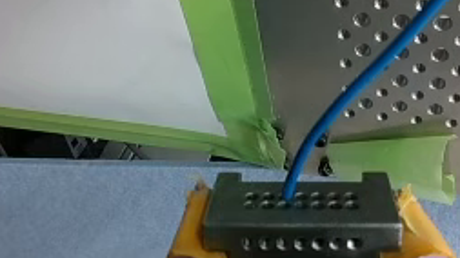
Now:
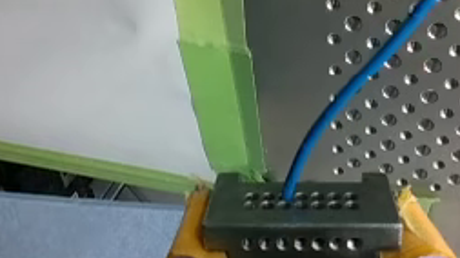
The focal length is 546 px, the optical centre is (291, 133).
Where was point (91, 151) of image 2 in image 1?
[95, 111]
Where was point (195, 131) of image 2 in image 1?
[199, 81]
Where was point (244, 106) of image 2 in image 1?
[248, 50]
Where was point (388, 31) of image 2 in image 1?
out of view
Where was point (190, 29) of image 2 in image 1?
out of view
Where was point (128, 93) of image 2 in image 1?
[127, 45]
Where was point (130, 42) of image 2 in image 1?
out of view
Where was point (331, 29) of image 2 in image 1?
out of view
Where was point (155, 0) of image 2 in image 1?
out of view
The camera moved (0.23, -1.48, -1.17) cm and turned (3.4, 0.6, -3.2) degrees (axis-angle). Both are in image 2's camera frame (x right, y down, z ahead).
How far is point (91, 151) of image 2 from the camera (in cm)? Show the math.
Match in image 1: (95, 111)
Lens distortion: small
Without the rotation = (95, 111) rotated by (-3.4, -0.6, 3.2) degrees = (89, 132)
Shift in y = 132 - 151 = -19 px
Pixels from centre = 132 - 133 = -1 px
Depth = (focal length * move down - pixels from centre * move ahead) / shift = (546 * (-1.48) - (-1) * (-1.17)) / (-19) = (-808.08 - 1.17) / (-19) = -809.25 / (-19) = 42.6 cm
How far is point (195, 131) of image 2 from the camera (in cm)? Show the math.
Match in image 1: (199, 81)
Lens distortion: small
Without the rotation = (199, 81) rotated by (-3.4, -0.6, 3.2) degrees = (196, 108)
Shift in y = 108 - 131 = -23 px
Pixels from centre = 108 - 133 = -25 px
Depth = (focal length * move down - pixels from centre * move ahead) / shift = (546 * (-1.48) - (-25) * (-1.17)) / (-23) = (-808.08 - 29.25) / (-23) = -837.33 / (-23) = 36.4 cm
